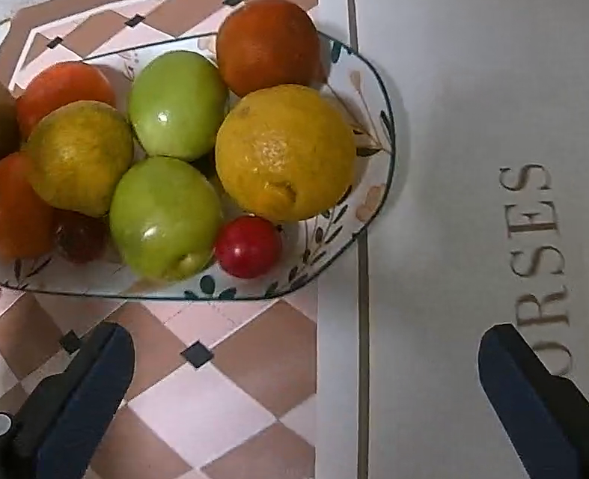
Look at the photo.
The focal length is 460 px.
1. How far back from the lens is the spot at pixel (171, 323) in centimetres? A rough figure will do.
23
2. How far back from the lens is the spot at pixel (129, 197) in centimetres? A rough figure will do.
20
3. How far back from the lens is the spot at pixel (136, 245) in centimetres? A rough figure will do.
20
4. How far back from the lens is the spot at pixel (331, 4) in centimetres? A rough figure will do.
28
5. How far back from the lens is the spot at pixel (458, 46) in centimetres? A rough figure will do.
25
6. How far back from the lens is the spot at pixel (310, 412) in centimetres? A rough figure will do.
21
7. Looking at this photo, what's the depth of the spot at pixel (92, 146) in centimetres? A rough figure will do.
20
